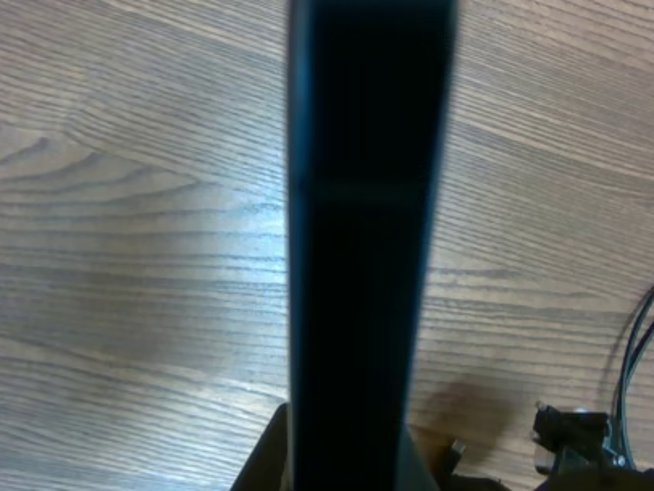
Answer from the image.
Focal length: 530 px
- Tell me which of the spot at 257,478 and the spot at 10,304 sits nearer to the lens. Use a full sentence.
- From the camera's viewpoint, the closer of the spot at 257,478 and the spot at 10,304 is the spot at 257,478.
- From the camera's point of view, which is nearer: the spot at 238,281 or the spot at 601,327? Use a full sentence.
- In the comparison between the spot at 238,281 and the spot at 601,327, the closer to the camera is the spot at 238,281.
- If I'm looking through this camera, how far away is the spot at 26,348 in cm? Use a full sentence.
- The camera is separated from the spot at 26,348 by 31.3cm.
- How far away does the spot at 545,144 sit from the point where this was shot in cm? Use a full sentence.
- From the viewpoint of this photo, the spot at 545,144 is 39.7cm away.
- How far away from the viewer does the spot at 5,436 sit in cm? Use a full sentence.
- The estimated depth of the spot at 5,436 from the camera is 31.2cm.
- Checking: how far is the spot at 5,436 from the spot at 601,327 in cm? Use a full sentence.
- Measured point to point, the spot at 5,436 and the spot at 601,327 are 42.7cm apart.
